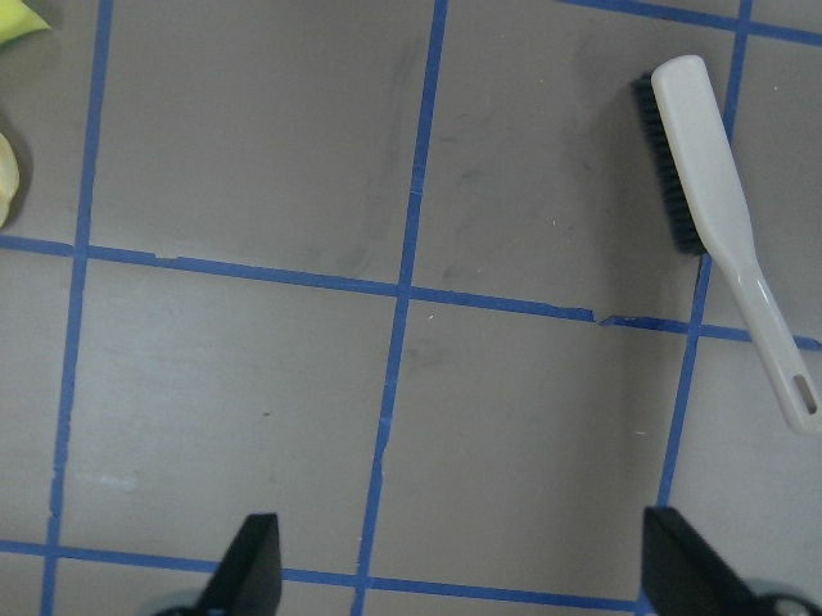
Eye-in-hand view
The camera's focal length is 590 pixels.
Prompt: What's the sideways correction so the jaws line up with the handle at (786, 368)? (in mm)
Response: Right 252 mm

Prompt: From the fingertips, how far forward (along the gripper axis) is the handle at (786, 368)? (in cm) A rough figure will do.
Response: 26 cm

